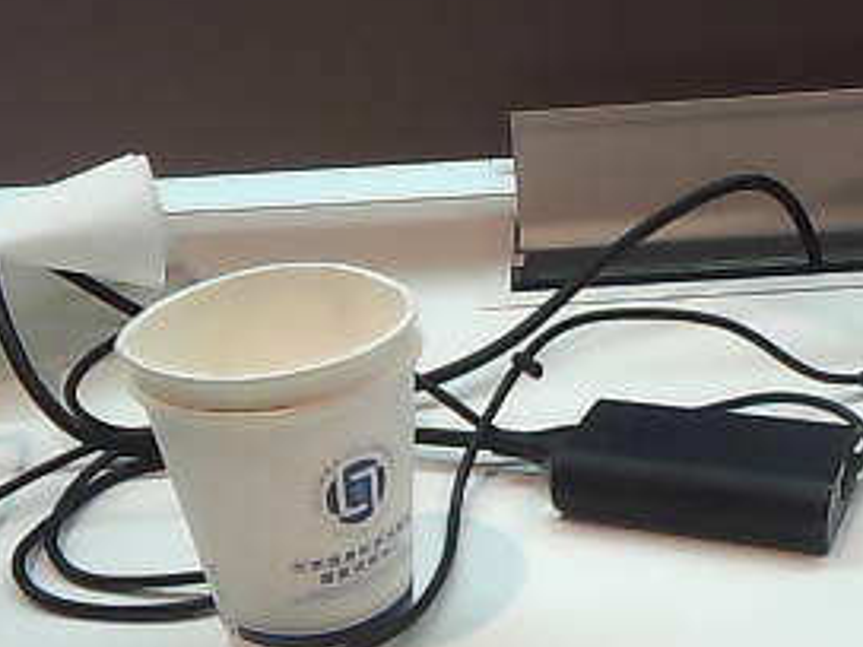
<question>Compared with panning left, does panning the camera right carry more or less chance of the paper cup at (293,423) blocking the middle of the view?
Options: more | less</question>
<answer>less</answer>
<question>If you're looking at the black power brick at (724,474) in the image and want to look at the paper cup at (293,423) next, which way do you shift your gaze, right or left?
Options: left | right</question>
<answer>left</answer>
